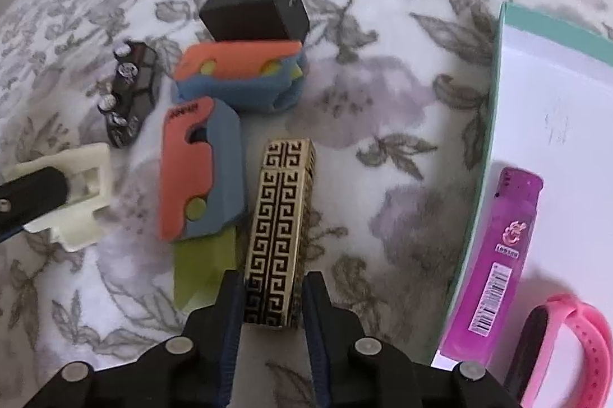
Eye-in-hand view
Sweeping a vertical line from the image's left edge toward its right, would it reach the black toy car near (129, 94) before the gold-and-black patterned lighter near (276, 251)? yes
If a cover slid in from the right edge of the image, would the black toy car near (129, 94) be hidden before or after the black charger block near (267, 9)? after
